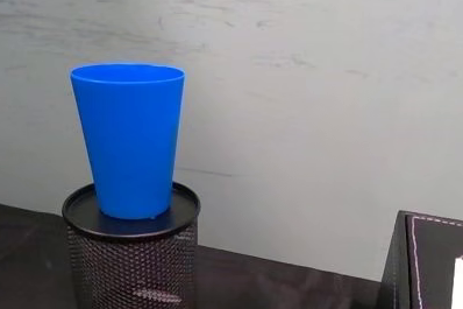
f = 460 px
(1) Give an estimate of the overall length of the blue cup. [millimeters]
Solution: 96 mm
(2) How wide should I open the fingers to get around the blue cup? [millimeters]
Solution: 50 mm
